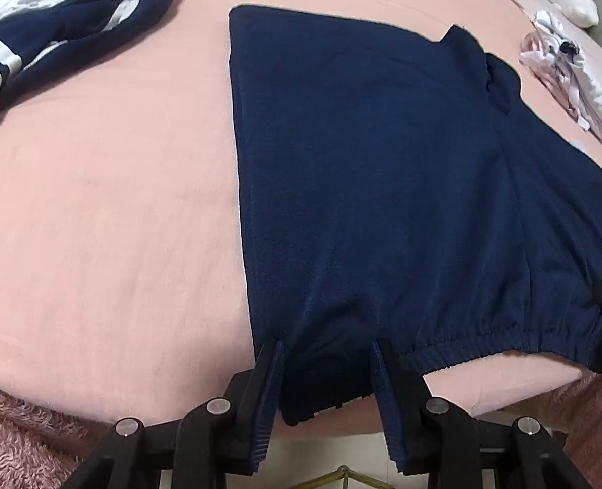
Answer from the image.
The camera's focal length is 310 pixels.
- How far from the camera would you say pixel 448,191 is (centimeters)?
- 15.4 cm.
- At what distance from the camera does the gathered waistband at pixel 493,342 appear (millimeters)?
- 130 mm.
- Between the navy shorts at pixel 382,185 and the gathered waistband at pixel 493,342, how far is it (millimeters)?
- 99 mm.
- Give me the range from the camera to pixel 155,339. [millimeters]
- 116 mm.
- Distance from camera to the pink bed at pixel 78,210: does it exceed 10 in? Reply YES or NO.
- NO.
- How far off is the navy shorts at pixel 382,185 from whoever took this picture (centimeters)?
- 14.9 cm.
